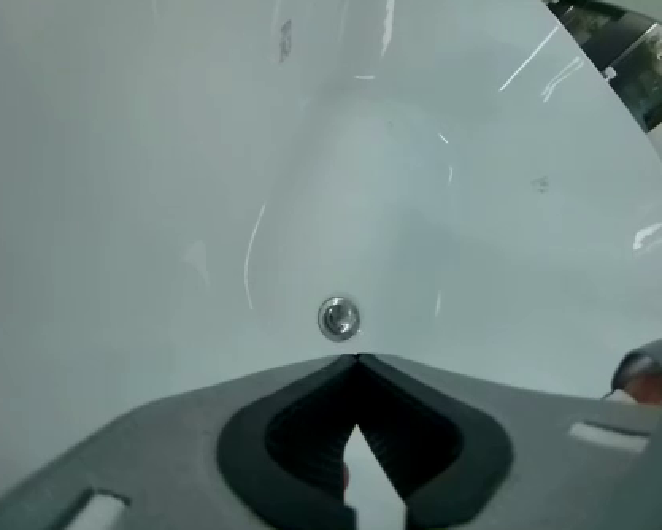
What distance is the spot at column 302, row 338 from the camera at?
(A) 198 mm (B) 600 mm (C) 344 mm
C
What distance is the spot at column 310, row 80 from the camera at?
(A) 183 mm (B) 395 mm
B
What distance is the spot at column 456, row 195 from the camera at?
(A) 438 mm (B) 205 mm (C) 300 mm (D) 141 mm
A
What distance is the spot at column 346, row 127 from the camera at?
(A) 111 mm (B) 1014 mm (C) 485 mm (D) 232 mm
C
